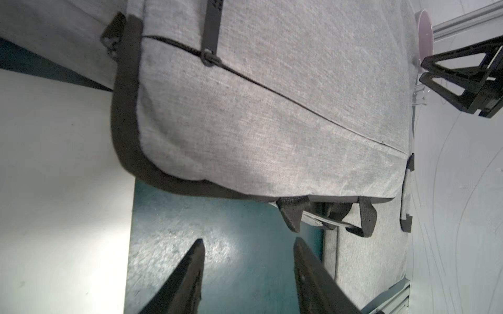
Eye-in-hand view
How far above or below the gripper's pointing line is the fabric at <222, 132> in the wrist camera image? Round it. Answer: Nudge it 0.05 m up.
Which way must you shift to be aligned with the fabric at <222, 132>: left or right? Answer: Left for the fabric at <222, 132>.
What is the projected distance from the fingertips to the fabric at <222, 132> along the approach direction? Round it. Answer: Approx. 0.03 m.
